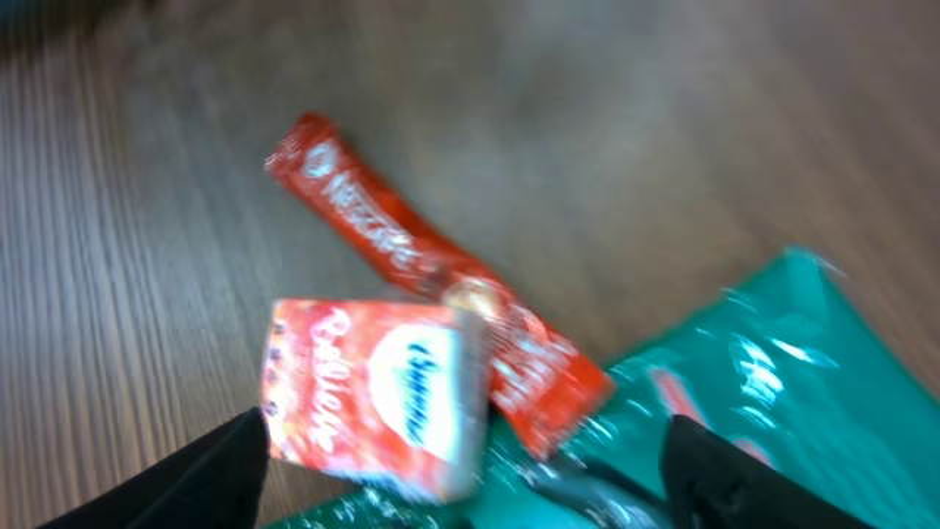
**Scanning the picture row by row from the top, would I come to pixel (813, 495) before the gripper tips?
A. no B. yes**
A

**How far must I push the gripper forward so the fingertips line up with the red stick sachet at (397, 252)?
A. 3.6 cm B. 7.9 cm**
B

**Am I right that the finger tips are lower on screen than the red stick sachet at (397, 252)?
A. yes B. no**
A

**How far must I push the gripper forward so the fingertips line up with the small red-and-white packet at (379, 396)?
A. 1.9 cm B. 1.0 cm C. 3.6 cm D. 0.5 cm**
C

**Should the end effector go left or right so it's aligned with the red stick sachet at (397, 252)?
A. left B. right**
A

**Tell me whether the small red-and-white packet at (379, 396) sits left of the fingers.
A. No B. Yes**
B

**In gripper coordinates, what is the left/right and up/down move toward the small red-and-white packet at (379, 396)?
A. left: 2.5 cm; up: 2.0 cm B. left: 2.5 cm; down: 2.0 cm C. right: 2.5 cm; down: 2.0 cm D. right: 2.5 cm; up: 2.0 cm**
B

